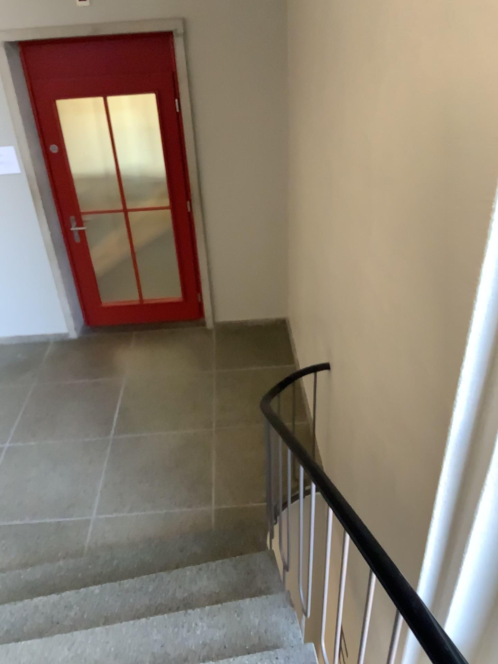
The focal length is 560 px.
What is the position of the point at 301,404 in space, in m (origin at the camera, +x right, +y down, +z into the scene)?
(0.29, 0.44, 3.07)

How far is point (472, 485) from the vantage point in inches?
56.0

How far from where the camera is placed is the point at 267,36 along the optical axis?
3838mm

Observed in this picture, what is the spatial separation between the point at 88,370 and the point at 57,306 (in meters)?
0.66

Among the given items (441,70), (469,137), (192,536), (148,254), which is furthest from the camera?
(148,254)

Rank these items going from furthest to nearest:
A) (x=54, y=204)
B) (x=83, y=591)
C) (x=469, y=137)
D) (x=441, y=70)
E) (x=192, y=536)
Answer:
(x=54, y=204) > (x=192, y=536) > (x=83, y=591) > (x=441, y=70) > (x=469, y=137)

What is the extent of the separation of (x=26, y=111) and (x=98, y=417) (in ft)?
7.57

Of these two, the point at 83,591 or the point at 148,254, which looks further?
the point at 148,254

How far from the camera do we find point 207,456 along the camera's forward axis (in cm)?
372

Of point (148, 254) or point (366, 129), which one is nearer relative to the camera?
point (366, 129)

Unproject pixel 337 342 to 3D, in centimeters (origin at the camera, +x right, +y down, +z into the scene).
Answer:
(44, 9, 276)

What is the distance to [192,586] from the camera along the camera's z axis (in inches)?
104

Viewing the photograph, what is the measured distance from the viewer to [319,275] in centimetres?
319

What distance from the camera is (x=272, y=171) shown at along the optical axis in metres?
4.37

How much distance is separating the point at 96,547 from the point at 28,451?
1053 millimetres

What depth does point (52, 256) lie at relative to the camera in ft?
15.1

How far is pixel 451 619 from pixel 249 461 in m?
2.08

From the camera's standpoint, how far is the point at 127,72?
4.03m

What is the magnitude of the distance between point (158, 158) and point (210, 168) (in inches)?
17.9

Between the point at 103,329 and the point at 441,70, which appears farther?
the point at 103,329

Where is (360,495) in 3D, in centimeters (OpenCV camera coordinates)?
(49, 74, 242)

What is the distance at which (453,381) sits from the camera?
4.22 feet

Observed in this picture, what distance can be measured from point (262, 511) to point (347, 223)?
1784 millimetres
